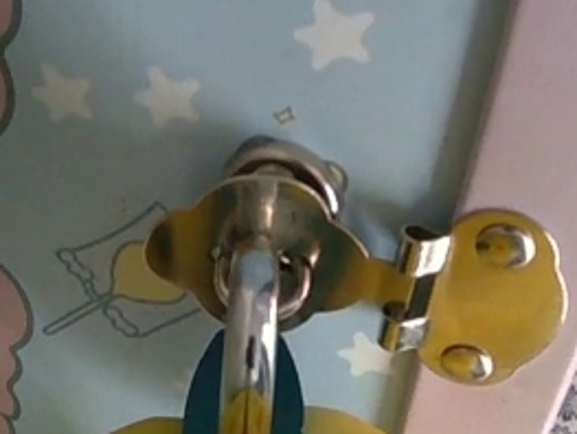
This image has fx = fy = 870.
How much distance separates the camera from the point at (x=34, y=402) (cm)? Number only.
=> 12.3
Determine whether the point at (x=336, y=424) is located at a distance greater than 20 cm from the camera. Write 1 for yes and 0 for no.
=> 0
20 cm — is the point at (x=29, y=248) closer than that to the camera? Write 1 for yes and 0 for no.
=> 1
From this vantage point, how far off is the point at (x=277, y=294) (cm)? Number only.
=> 8.2
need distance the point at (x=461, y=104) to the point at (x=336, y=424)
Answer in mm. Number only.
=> 35
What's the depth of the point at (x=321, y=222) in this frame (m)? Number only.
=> 0.085
